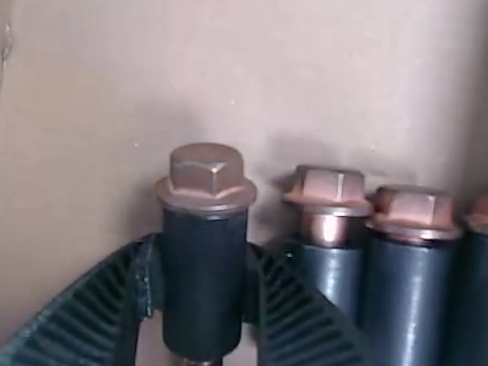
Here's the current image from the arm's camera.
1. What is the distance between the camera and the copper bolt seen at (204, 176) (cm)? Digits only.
11.3
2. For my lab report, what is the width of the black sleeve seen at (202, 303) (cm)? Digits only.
1.9
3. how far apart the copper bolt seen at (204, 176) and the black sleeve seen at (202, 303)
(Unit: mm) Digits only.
30
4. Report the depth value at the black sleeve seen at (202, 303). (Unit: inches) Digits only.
4.7
